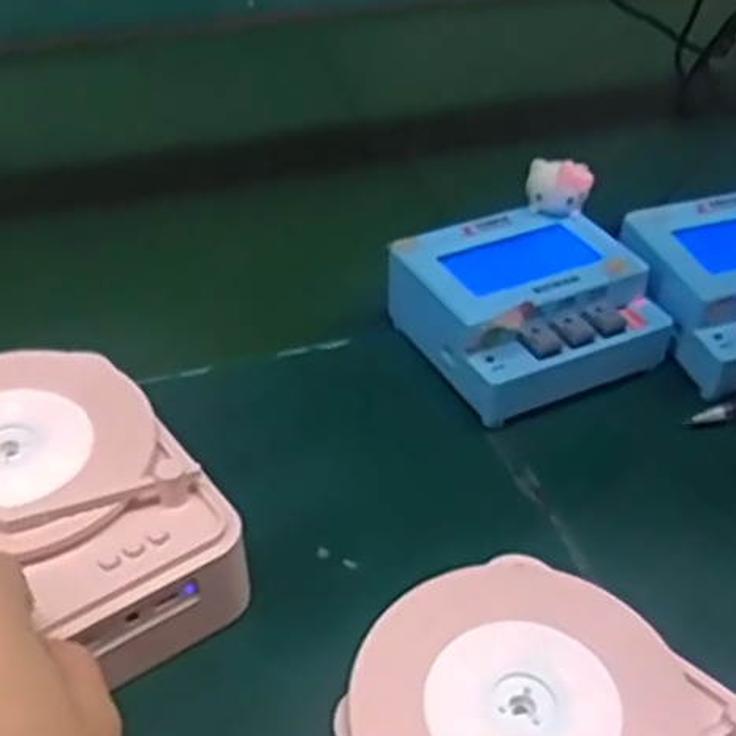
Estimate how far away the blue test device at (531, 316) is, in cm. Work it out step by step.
Edge pixels: (413, 345), (641, 258)
Real size: about 11.6 cm
Apparent size = sqrt((641 - 413)^2 + (345 - 258)^2) = 244 px
Focal length: about 1020 px
Distance = focal length * real size / apparent size = 1020 * 11.6 / 244 = 48.5 cm
